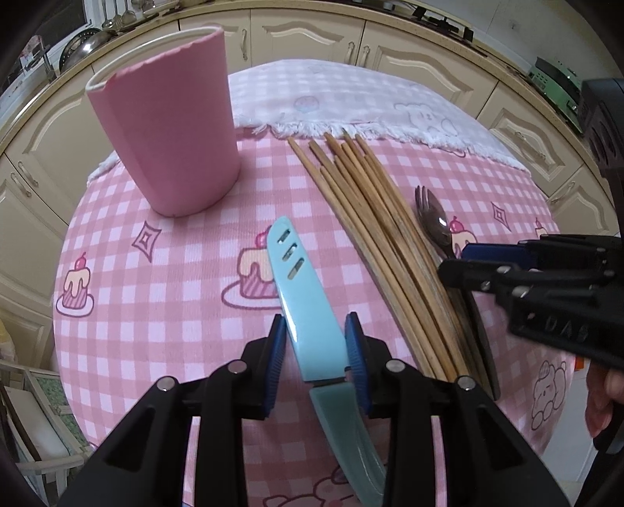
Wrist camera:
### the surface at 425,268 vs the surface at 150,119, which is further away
The surface at 425,268.

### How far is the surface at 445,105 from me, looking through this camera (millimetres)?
256 millimeters.

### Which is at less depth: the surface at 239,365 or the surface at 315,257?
The surface at 239,365.

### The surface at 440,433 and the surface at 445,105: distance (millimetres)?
382 millimeters.

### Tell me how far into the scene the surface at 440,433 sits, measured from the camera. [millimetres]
103 millimeters.

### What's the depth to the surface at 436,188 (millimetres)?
181 millimeters.

